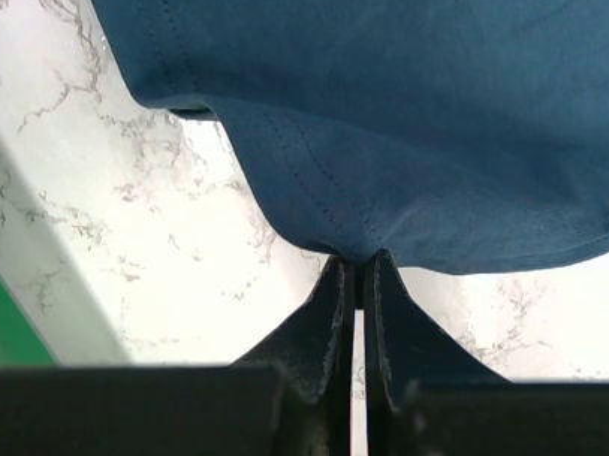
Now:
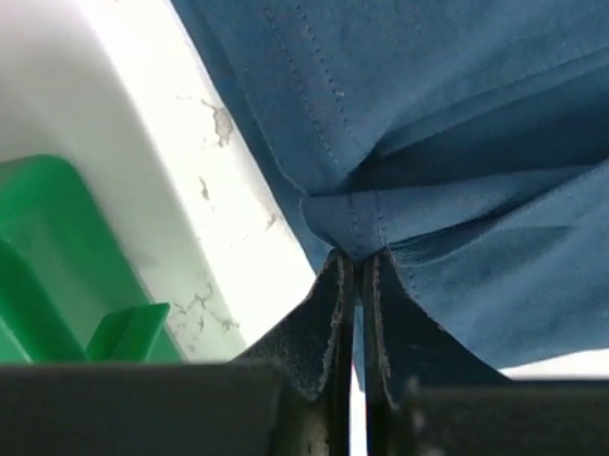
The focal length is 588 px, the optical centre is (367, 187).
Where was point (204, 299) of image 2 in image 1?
[2, 188]
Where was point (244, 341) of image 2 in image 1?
[52, 234]
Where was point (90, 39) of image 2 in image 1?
out of view
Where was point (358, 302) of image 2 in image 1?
on the gripper
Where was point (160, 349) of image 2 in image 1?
out of view
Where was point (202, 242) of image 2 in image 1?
out of view
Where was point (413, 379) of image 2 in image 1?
on the gripper
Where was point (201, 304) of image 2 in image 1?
out of view
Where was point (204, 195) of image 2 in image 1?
out of view
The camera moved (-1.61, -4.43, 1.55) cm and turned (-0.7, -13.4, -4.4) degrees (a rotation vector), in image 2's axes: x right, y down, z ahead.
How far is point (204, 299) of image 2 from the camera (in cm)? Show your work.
Same point in image 1: (2, 188)
Lens distortion: small
With the camera's turn undone = (2, 188) rotated by (0.7, 13.4, 4.4) degrees = (172, 161)
Shift in y = 161 - 299 = -138 px
Pixels from centre = 161 - 187 = -26 px
Depth = (focal length * move down - pixels from centre * move ahead) / shift = (588 * (-4.43) - (-26) * 1.55) / (-138) = (-2604.84 - (-40.3)) / (-138) = -2564.54 / (-138) = 18.6 cm
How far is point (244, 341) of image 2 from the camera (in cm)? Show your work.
Same point in image 1: (52, 234)
Lens distortion: small
With the camera's turn undone = (52, 234) rotated by (0.7, 13.4, 4.4) degrees = (210, 206)
Shift in y = 206 - 341 = -135 px
Pixels from centre = 206 - 187 = 19 px
Depth = (focal length * move down - pixels from centre * move ahead) / shift = (588 * (-4.43) - 19 * 1.55) / (-135) = (-2604.84 - 29.45) / (-135) = -2634.29 / (-135) = 19.5 cm
